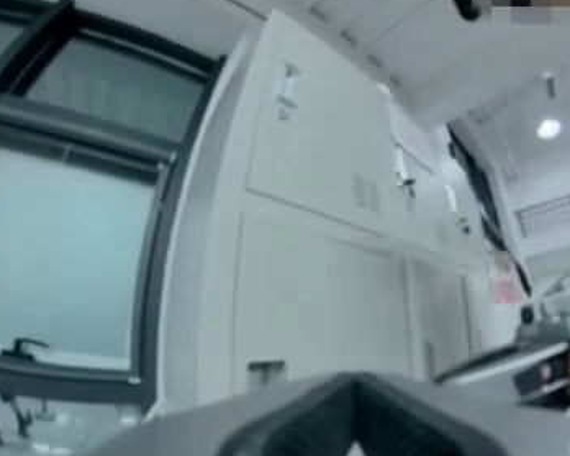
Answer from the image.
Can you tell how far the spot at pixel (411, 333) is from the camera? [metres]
0.34
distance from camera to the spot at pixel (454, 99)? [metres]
1.27
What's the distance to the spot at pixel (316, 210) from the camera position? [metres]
0.32
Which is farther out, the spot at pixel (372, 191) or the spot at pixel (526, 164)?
spot at pixel (526, 164)
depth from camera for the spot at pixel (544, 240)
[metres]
3.79
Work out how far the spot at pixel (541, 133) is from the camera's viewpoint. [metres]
3.65
